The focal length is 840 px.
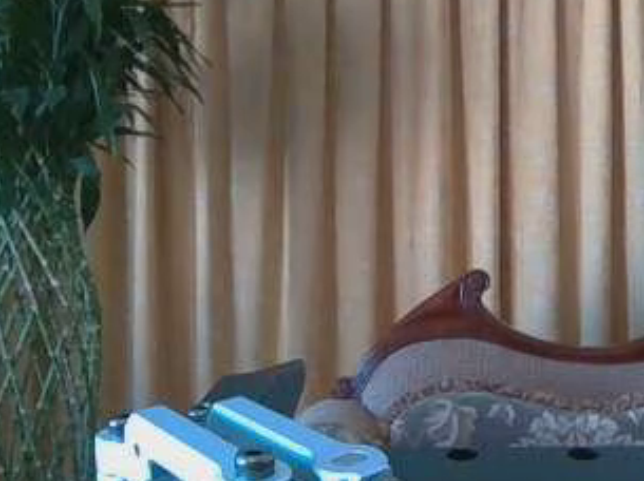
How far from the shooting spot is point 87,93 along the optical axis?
1994 mm

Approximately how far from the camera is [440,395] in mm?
1764

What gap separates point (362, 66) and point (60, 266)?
1072 millimetres

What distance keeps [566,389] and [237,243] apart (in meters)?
1.20

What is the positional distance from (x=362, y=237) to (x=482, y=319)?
69.8 cm

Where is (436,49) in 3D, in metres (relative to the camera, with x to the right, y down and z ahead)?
(0.351, -0.589, 2.524)

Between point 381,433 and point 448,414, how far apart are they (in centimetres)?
15.0

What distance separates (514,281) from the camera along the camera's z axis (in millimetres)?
2510

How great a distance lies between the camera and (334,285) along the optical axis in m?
2.65

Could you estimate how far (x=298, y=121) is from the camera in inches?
103.28

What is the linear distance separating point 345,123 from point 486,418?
3.852 ft

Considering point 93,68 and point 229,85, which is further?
point 229,85

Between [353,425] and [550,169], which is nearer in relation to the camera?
[353,425]

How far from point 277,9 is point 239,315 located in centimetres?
96.2

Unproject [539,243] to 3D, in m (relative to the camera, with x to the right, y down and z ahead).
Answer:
(0.660, 0.012, 2.473)

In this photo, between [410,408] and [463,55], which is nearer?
[410,408]

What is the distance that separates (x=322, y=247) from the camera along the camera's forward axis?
264.5 cm

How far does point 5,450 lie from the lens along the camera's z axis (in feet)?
6.71

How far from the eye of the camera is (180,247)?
2707 millimetres

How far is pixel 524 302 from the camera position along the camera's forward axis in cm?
250.1

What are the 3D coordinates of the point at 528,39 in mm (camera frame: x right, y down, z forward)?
(629, -616, 2456)
